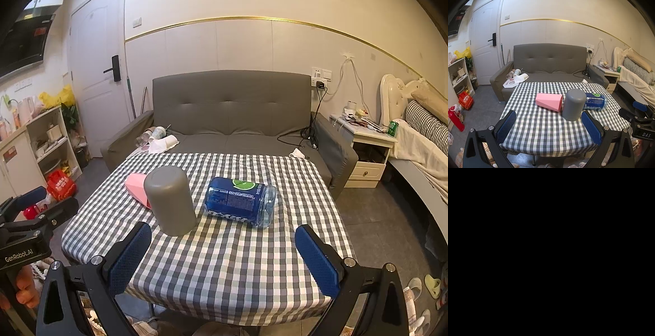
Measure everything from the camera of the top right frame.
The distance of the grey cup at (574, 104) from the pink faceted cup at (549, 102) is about 9.3 centimetres.
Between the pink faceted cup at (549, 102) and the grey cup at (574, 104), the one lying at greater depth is the pink faceted cup.
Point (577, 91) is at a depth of 24.3 centimetres.
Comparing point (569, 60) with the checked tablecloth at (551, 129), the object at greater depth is point (569, 60).
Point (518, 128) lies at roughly 23.0 centimetres from the camera.
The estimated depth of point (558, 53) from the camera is 109.3 centimetres.
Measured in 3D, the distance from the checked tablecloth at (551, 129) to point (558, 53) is 108.8 centimetres.
